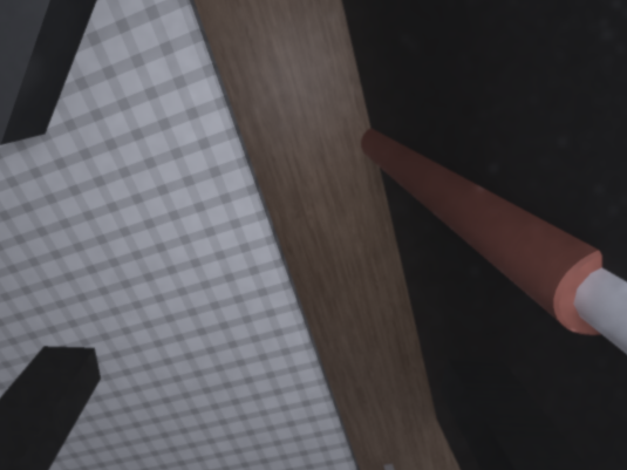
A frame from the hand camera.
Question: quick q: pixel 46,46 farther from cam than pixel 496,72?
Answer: no

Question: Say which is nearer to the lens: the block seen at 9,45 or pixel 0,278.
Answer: the block seen at 9,45

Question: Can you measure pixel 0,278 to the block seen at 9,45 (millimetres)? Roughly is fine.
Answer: 227 millimeters

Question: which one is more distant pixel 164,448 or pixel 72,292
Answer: pixel 164,448

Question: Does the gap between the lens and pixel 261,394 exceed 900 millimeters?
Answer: no

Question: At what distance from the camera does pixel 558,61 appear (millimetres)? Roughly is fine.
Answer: 338 millimeters

